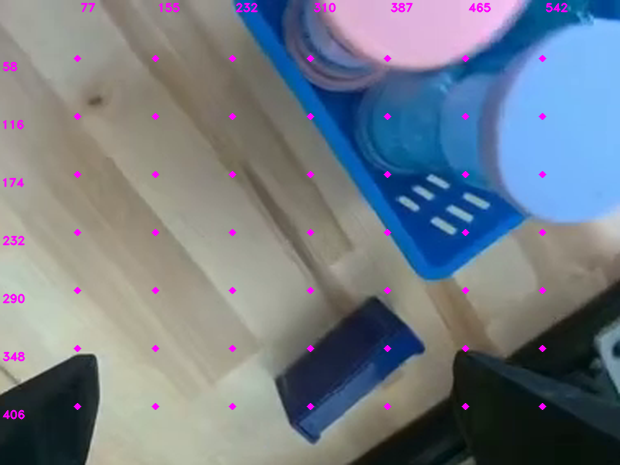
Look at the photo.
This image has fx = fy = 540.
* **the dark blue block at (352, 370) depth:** 0.219 m
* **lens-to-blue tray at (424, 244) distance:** 0.185 m
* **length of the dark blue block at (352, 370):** 0.063 m
